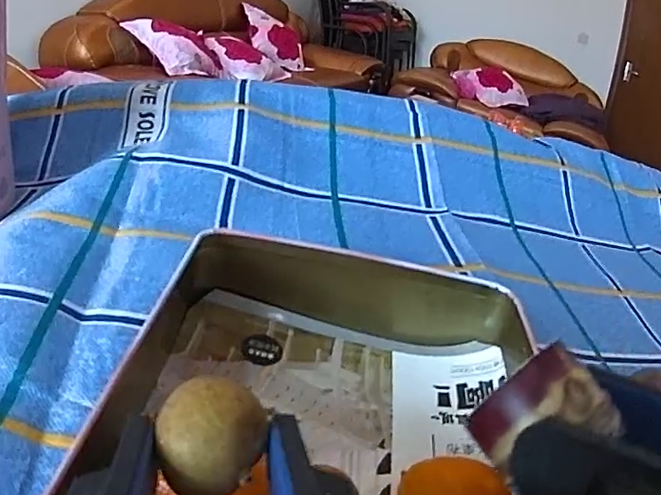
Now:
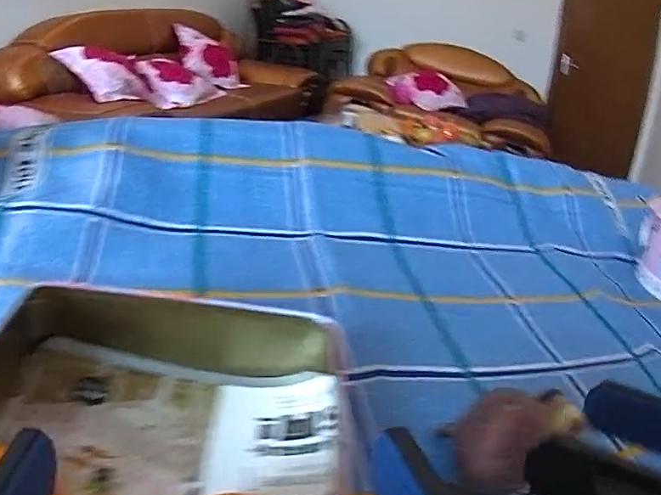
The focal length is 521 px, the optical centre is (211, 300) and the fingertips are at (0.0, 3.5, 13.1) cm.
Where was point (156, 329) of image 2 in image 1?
[325, 289]
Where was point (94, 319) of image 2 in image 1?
[260, 274]
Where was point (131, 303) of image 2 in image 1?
[307, 258]
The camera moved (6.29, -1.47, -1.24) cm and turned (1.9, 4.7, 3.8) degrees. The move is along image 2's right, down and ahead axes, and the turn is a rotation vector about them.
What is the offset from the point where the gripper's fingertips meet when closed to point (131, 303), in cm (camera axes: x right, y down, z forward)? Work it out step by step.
In image 1: (307, 258)
Lens distortion: small
With the camera's turn undone = (307, 258) rotated by (-1.9, -4.7, -3.8) degrees = (261, 271)
Parallax in x = 261 - 131 = 130 px
Pixels from centre = 261 - 211 = 50 px
Depth = (focal length * move right - pixels from centre * move ahead) / parallax = (521 * 6.29 - 50 * (-1.24)) / 130 = (3277.09 - (-62)) / 130 = 3339.09 / 130 = 25.7 cm
Right of the camera = (x - centre x) * depth / focal length = (131 - 211) * 25.7 / 521 = -3.9 cm
Down from the camera = (y - centre y) * depth / focal length = (303 - 300) * 25.7 / 521 = 0.1 cm
Offset = (right, down, depth) - fingertips = (-3.9, 0.1, 25.7) - (0.0, 3.5, 13.1) = (-3.9, -3.4, 12.6) cm
Between the fingers? no
